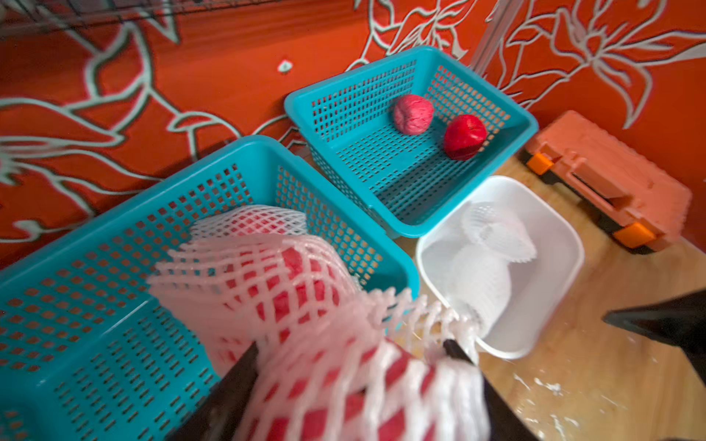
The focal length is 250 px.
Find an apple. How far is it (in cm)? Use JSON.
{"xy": [467, 133], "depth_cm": 44.5}
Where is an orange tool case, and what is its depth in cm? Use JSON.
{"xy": [572, 153], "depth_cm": 47.0}
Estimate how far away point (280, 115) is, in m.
0.393
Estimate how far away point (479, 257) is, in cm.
31.0
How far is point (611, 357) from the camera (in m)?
0.344
